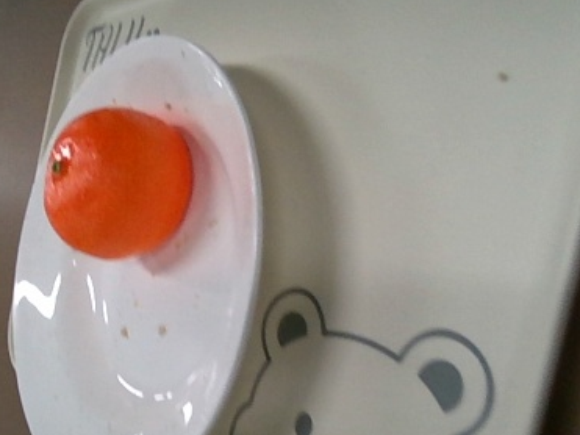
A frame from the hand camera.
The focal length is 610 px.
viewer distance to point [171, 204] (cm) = 27.9
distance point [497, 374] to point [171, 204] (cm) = 16.2
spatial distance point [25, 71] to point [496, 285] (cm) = 46.0
